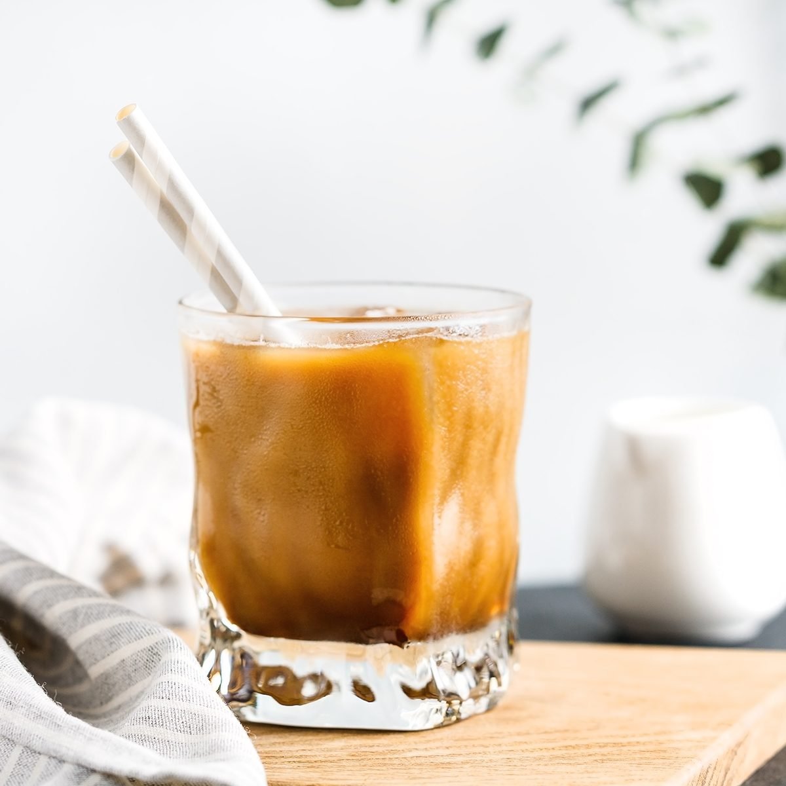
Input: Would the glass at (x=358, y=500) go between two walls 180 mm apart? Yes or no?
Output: yes
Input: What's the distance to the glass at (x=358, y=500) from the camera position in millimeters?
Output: 409 mm
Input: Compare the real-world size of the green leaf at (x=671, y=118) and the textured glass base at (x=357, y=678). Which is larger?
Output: the textured glass base
